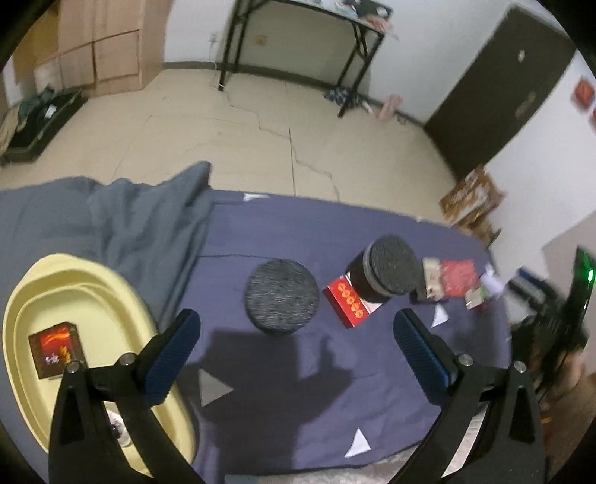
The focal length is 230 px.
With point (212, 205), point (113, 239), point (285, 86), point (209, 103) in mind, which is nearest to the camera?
point (113, 239)

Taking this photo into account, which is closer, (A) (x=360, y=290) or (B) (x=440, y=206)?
(A) (x=360, y=290)

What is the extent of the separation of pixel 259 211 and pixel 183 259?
0.110 meters

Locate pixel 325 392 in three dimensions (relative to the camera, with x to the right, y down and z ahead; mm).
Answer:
(31, 161, 216)

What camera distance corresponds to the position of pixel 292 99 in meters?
1.276

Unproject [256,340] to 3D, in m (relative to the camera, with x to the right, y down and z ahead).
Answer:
(-0.041, 0.095, 0.220)

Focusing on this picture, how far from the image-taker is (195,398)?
177mm

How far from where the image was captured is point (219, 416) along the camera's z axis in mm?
176

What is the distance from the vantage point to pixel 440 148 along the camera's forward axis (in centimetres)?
165.3

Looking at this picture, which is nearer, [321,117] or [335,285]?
[335,285]

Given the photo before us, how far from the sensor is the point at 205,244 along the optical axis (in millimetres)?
242

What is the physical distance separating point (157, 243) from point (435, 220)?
1394 mm

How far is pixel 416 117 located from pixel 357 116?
0.843m

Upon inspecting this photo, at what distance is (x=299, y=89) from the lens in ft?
4.534

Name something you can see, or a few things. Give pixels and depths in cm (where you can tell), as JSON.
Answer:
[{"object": "dark red cigarette box", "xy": [55, 350]}, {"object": "purple cloth", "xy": [298, 230], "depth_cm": 28.6}, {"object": "yellow tray", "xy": [112, 294], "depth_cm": 16.0}, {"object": "small white case", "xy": [122, 433]}, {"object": "small red box", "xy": [349, 302], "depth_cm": 23.9}, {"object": "black-legged desk", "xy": [308, 7]}]

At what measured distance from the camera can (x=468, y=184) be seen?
104.0cm

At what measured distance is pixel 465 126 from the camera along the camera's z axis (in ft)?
4.383

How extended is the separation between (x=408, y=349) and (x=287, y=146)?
3.615ft
